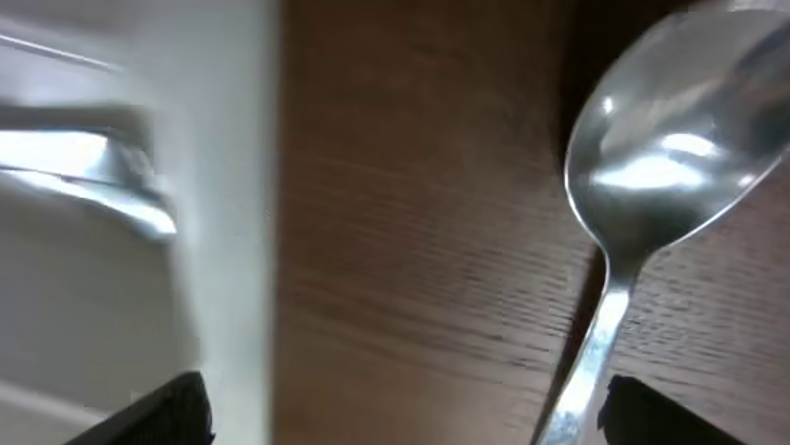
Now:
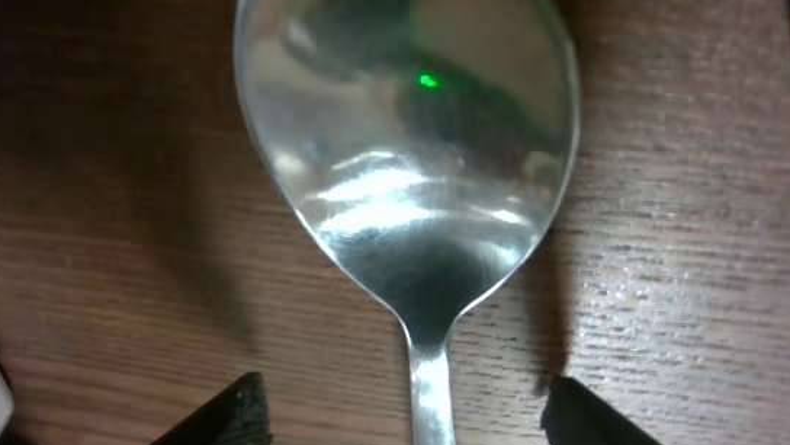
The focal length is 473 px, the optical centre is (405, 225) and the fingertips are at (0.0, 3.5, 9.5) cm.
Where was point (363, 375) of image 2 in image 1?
[544, 299]
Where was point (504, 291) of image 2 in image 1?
[690, 238]
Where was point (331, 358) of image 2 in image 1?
[525, 282]
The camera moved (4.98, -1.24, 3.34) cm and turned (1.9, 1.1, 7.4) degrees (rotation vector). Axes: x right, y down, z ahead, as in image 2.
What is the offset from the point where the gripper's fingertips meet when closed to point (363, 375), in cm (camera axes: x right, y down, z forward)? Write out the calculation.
Same point in image 1: (544, 299)
Lens distortion: small
Without the rotation = (544, 299) rotated by (-1.9, -1.1, -7.4) degrees = (544, 297)
Parallax in x = 544 − 363 = 181 px
Pixels from centre = 544 − 405 = 139 px
Depth = (focal length × move right − pixels from centre × move ahead) / parallax = (473 × 4.98 − 139 × 3.34) / 181 = (2355.54 − 464.26) / 181 = 1891.28 / 181 = 10.4 cm
Right of the camera = (x − centre x) × depth / focal length = (363 − 405) × 10.4 / 473 = -0.9 cm
Down from the camera = (y − centre y) × depth / focal length = (375 − 225) × 10.4 / 473 = 3.3 cm
Offset = (right, down, depth) − fingertips = (-0.9, 3.3, 10.4) − (0.0, 3.5, 9.5) = (-0.9, -0.2, 0.9) cm
Is that point where the fingertips would close? maybe
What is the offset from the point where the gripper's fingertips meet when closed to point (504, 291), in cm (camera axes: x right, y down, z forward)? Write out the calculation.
Same point in image 1: (690, 238)
Lens distortion: small
Without the rotation = (690, 238) rotated by (-1.9, -1.1, -7.4) degrees = (678, 218)
Parallax in x = 678 − 504 = 174 px
Pixels from centre = 678 − 405 = 273 px
Depth = (focal length × move right − pixels from centre × move ahead) / parallax = (473 × 4.98 − 273 × 3.34) / 174 = (2355.54 − 911.82) / 174 = 1443.72 / 174 = 8.3 cm
Right of the camera = (x − centre x) × depth / focal length = (504 − 405) × 8.3 / 473 = 1.7 cm
Down from the camera = (y − centre y) × depth / focal length = (291 − 225) × 8.3 / 473 = 1.2 cm
Offset = (right, down, depth) − fingertips = (1.7, 1.2, 8.3) − (0.0, 3.5, 9.5) = (1.7, -2.3, -1.2) cm
Is that point where the fingertips would close? no
